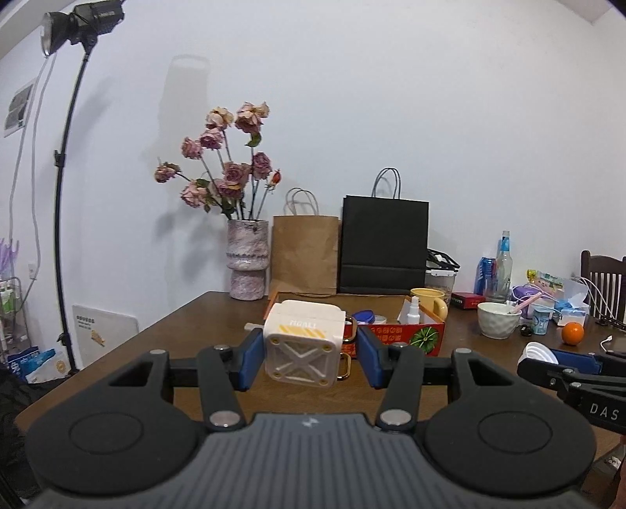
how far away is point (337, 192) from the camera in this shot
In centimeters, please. about 91.7cm
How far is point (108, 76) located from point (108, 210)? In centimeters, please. about 66.1cm
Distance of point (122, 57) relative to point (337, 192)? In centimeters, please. about 119.1cm
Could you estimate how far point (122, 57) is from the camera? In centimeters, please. about 88.0cm
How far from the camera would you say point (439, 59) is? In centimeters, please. about 83.5cm
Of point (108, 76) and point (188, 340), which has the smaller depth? point (188, 340)
